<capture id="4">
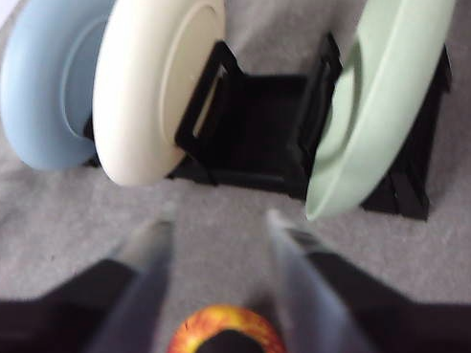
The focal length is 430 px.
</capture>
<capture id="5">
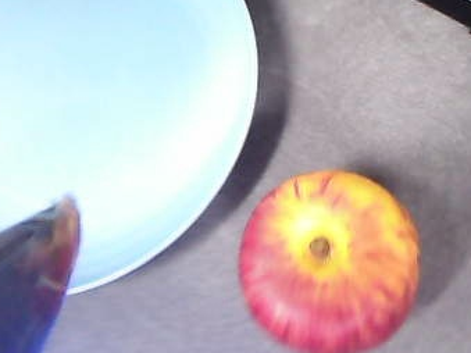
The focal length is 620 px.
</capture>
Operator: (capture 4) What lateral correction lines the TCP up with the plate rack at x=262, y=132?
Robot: The lateral shift required before the jaws line up with the plate rack at x=262, y=132 is 3.7 centimeters right.
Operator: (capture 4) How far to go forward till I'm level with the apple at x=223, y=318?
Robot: Looking down the gripper's axis, the fingertips are behind the apple at x=223, y=318 by 8.9 centimeters.
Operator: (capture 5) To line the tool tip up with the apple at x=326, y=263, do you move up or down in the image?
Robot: To aim directly at the apple at x=326, y=263, the end effector must shift, in its own camera frame, down.
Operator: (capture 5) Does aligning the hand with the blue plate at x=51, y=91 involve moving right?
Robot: No.
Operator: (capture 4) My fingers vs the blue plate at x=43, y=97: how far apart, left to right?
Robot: The lateral move that lines the hand up with the blue plate at x=43, y=97 is 15.0 centimeters left.
